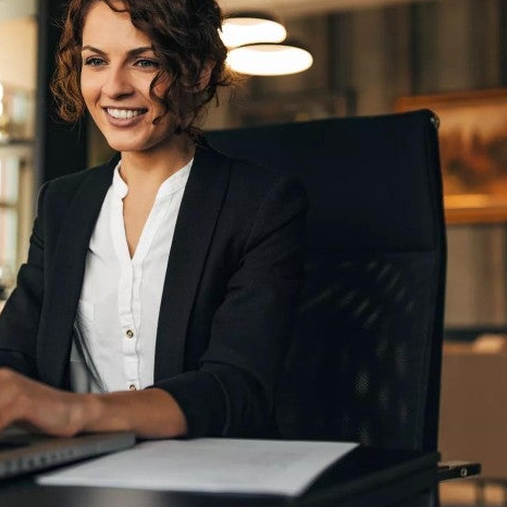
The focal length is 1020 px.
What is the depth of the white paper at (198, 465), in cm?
76.2
